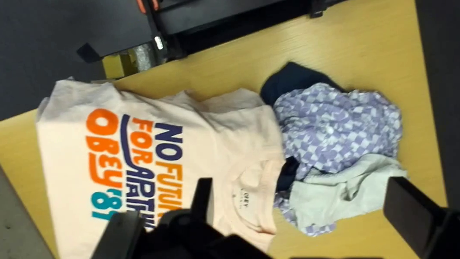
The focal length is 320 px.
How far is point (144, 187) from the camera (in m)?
0.53
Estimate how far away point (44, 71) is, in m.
1.38
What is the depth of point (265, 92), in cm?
61.9
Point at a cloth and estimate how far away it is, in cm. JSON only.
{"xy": [130, 146], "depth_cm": 50.7}
